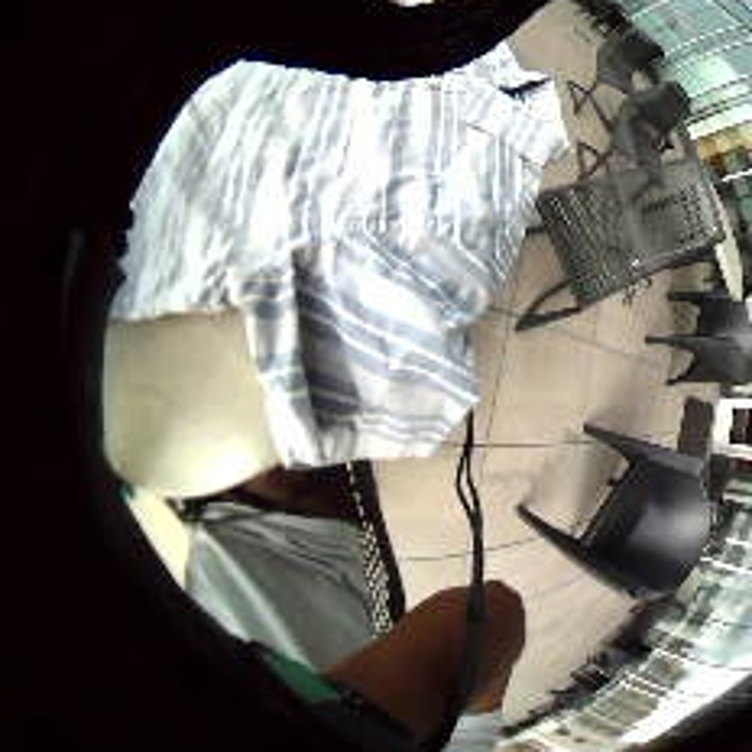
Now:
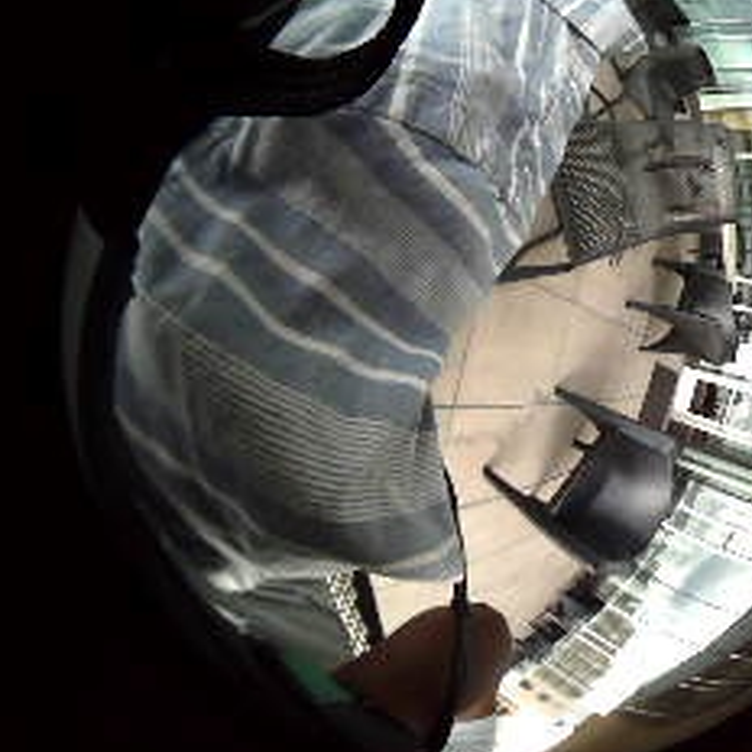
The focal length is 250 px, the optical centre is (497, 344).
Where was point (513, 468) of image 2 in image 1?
[548, 507]
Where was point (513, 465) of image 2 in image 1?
[547, 504]
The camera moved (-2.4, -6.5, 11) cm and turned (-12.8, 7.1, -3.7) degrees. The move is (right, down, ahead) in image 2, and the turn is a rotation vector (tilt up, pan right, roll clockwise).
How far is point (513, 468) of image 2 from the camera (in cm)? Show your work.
In image 1: (548, 507)
Lens distortion: too large to triangulate
Estimated depth ≈ 133.0 cm
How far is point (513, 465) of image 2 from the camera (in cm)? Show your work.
In image 1: (547, 504)
Lens distortion: too large to triangulate
Estimated depth ≈ 132.3 cm
